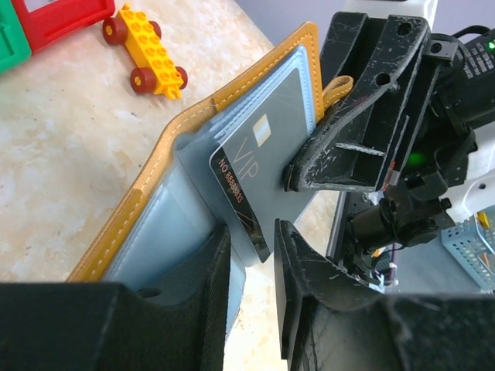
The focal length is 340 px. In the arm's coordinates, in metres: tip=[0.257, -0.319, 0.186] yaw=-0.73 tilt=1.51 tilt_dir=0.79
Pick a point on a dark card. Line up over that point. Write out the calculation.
Dark card: at (252, 166)
Going straight down, the gripper lands at: (256, 228)
Error right in the image ≈ -0.020 m
Error up in the image ≈ 0.012 m
Image right, in the arm's axes = (cos(yaw), sin(yaw)) = (cos(-0.73), sin(-0.73)) = (0.745, -0.667)
Image up, in the arm's axes = (-sin(yaw), cos(yaw)) = (0.667, 0.745)
Move = error right × image right + error up × image up = -0.020 × (0.745, -0.667) + 0.012 × (0.667, 0.745) = (-0.007, 0.022) m
Goal = tip + move = (0.257, -0.319) + (-0.007, 0.022) = (0.250, -0.297) m
Distance to move = √((-0.007)² + 0.022²) = 0.023 m
Lined up already (within 0.02 m)? 0.023 ≥ 0.02, so no
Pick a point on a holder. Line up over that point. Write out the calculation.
Holder: at (155, 232)
Going straight down, the gripper lands at: (256, 228)
Error right in the image ≈ -0.049 m
Error up in the image ≈ -0.022 m
Image right, in the arm's axes = (cos(yaw), sin(yaw)) = (cos(-0.73), sin(-0.73)) = (0.745, -0.667)
Image up, in the arm's axes = (-sin(yaw), cos(yaw)) = (0.667, 0.745)
Move = error right × image right + error up × image up = -0.049 × (0.745, -0.667) + (-0.022) × (0.667, 0.745) = (-0.051, 0.016) m
Goal = tip + move = (0.257, -0.319) + (-0.051, 0.016) = (0.206, -0.303) m
Distance to move = √((-0.051)² + 0.016²) = 0.053 m
Lined up already (within 0.02 m)? 0.053 ≥ 0.02, so no
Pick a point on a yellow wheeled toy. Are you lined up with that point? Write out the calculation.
Yellow wheeled toy: at (147, 51)
Going straight down, the gripper lands at: (256, 228)
Error right in the image ≈ -0.047 m
Error up in the image ≈ 0.253 m
Image right, in the arm's axes = (cos(yaw), sin(yaw)) = (cos(-0.73), sin(-0.73)) = (0.745, -0.667)
Image up, in the arm's axes = (-sin(yaw), cos(yaw)) = (0.667, 0.745)
Move = error right × image right + error up × image up = -0.047 × (0.745, -0.667) + 0.253 × (0.667, 0.745) = (0.134, 0.220) m
Goal = tip + move = (0.257, -0.319) + (0.134, 0.220) = (0.391, -0.099) m
Distance to move = √(0.134² + 0.220²) = 0.258 m
Lined up (within 0.02 m)? 0.258 ≥ 0.02, so no
